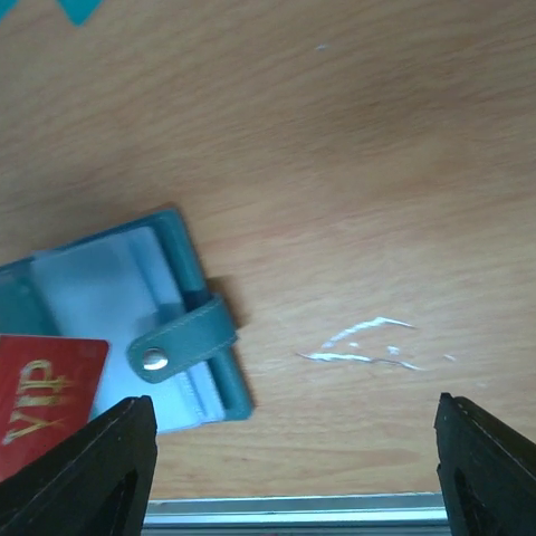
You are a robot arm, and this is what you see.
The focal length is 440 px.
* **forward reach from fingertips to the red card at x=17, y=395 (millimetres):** 33
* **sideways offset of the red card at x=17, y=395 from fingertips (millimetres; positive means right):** -87
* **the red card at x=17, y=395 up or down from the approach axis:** down
